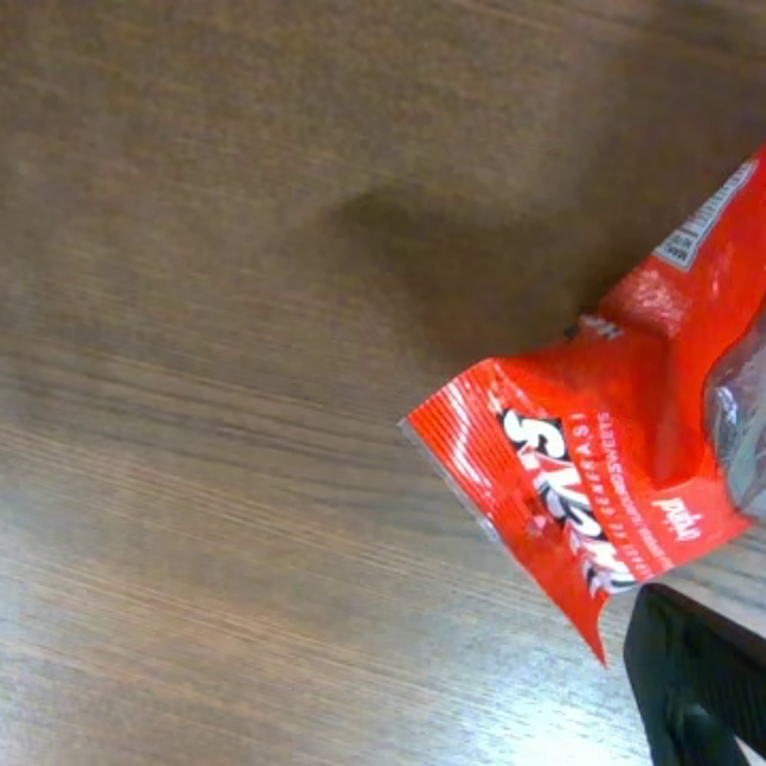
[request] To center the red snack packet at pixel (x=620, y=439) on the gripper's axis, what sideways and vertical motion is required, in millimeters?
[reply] Right 87 millimetres; down 20 millimetres
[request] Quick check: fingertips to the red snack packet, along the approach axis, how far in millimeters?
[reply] 86 millimetres
